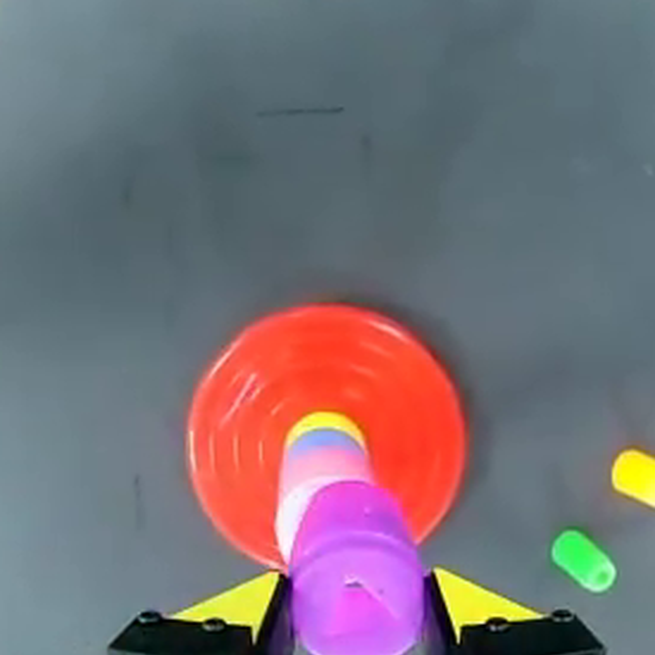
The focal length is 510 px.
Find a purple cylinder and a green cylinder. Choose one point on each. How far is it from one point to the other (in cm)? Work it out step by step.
Purple cylinder: at (358, 568), depth: about 10.8 cm
Green cylinder: at (579, 556), depth: about 31.3 cm
Difference across the image: about 16.0 cm
Depth difference = 31.3 - 10.8 = 20.5 cm
Distance = sqrt(difference across the image^2 + depth difference^2) = sqrt(16.0^2 + 20.5^2) = 26.0 cm
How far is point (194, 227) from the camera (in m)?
0.292
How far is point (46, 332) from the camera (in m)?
0.292
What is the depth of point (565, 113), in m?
0.297
